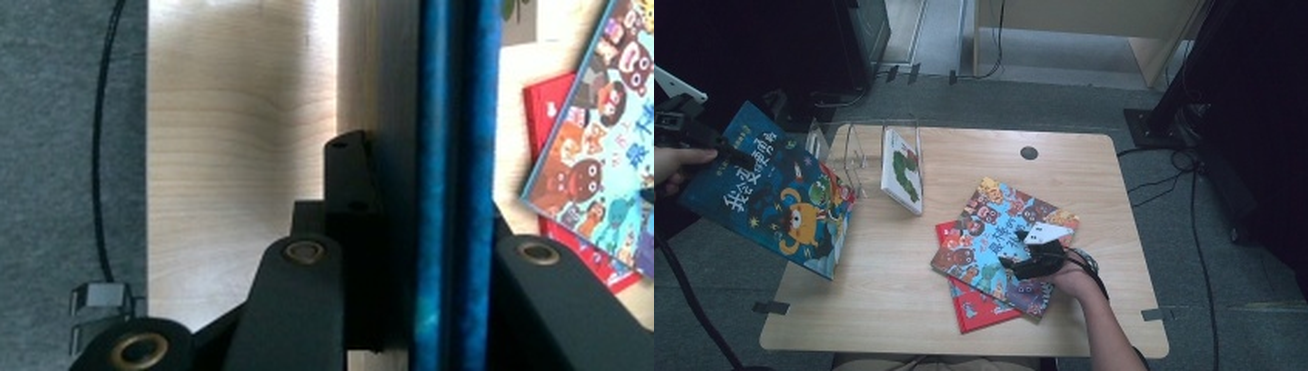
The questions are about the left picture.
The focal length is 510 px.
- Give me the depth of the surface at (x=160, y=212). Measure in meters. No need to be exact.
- It's roughly 0.34 m from the lens.
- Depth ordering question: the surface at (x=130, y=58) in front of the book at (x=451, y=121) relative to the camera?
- No.
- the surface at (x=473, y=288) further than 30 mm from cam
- Yes.
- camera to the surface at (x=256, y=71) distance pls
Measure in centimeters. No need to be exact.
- 34 cm, roughly.
